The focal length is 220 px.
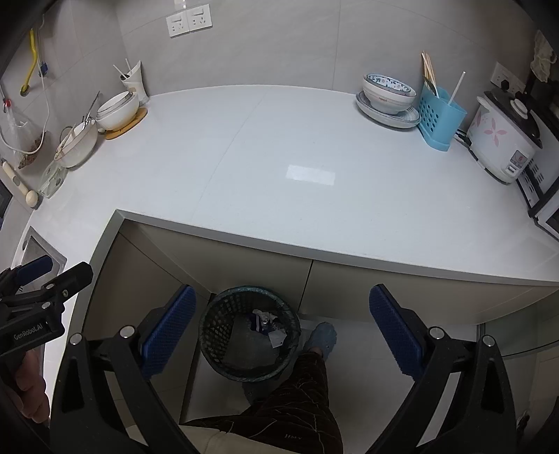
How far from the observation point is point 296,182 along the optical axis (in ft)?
1.186

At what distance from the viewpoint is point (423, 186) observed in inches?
14.11

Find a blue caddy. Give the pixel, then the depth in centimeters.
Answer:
(440, 115), 36.3 centimeters

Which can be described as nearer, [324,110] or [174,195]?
[174,195]

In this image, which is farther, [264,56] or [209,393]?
[209,393]

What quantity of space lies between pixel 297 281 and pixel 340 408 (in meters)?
0.823

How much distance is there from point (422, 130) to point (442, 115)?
95mm

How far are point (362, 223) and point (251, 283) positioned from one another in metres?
0.410

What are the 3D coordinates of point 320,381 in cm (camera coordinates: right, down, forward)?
(10.9, 47.1, 53.1)

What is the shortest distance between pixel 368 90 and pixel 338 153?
0.230m

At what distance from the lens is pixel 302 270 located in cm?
43.9

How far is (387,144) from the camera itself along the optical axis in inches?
16.65

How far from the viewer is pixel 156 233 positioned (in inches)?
17.86

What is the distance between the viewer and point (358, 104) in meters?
0.471

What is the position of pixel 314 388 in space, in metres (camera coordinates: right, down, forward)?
(0.080, 0.425, 0.450)

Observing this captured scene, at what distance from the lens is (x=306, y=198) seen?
0.342 meters

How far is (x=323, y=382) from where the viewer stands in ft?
1.782

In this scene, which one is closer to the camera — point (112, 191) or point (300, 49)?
point (112, 191)
